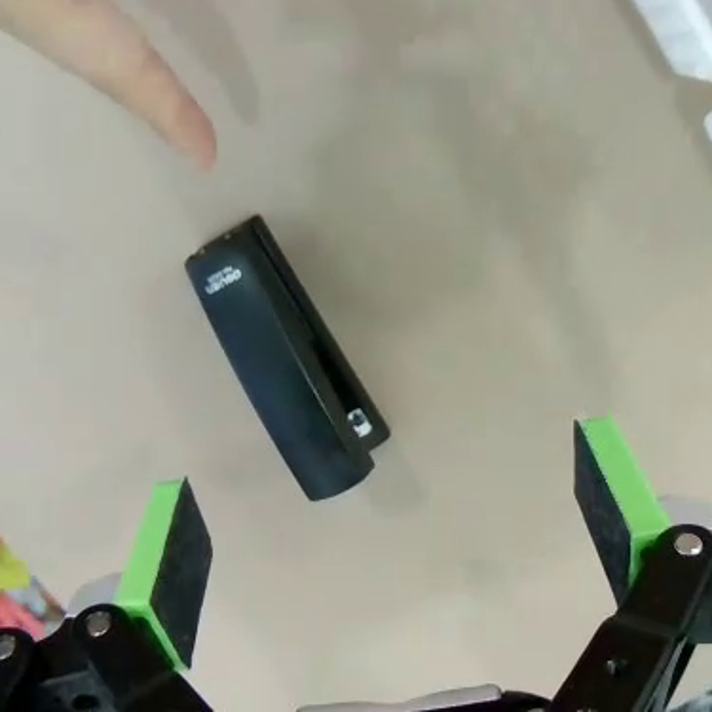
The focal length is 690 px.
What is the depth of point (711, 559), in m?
0.085
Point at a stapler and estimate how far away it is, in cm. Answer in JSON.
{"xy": [287, 359], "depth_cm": 25.4}
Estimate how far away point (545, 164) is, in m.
0.284
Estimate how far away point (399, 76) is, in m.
0.276
